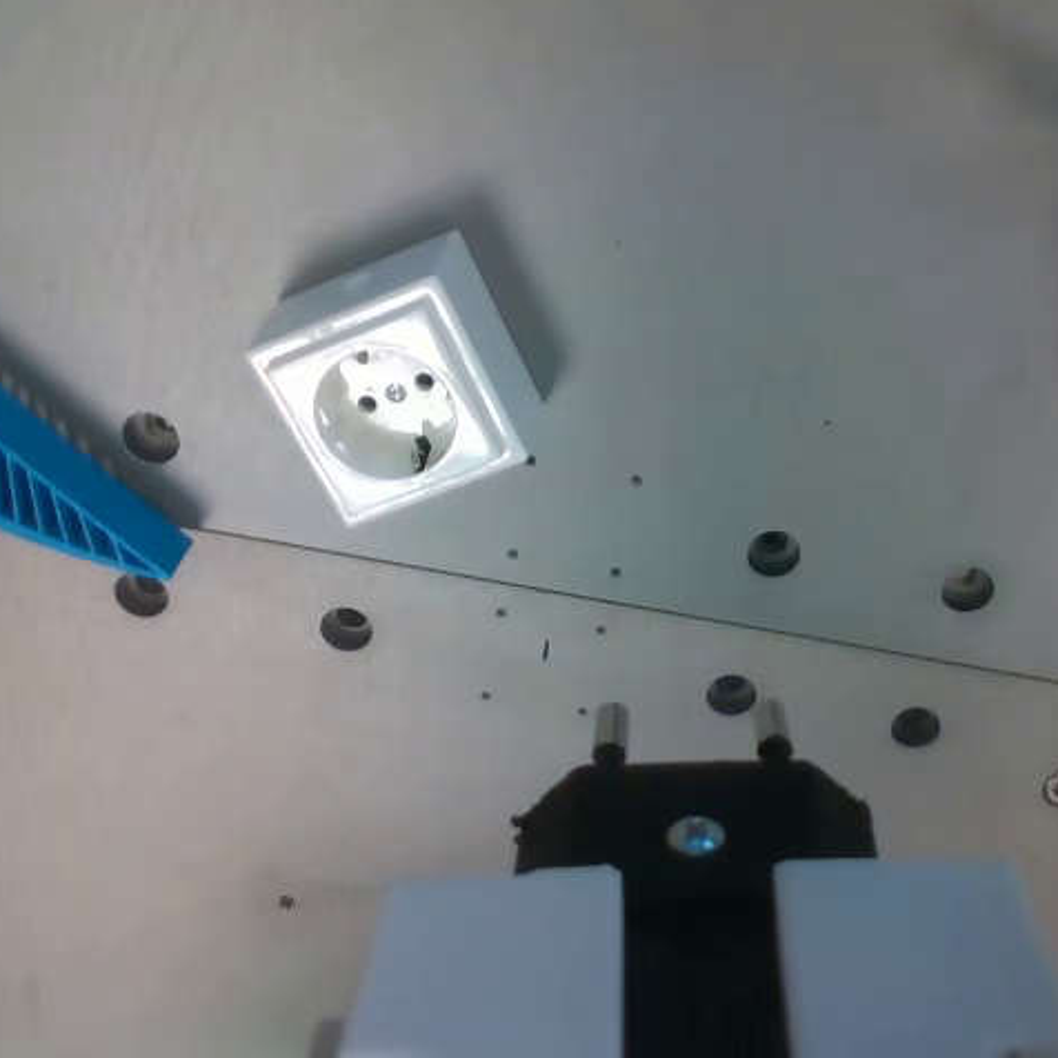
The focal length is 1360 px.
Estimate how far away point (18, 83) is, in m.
0.395
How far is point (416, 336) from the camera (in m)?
0.378
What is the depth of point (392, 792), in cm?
51.2
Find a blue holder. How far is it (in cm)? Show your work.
Location: (21, 481)
Opposite edges: (2, 527), (70, 446)
Size in pixels = √((70 − 2)² + (527 − 446)²) = 106 px
True size ≈ 3.2 cm
Distance = focal length × true size ÷ size in pixels = 1360 × 3.2 ÷ 106 = 41.1 cm
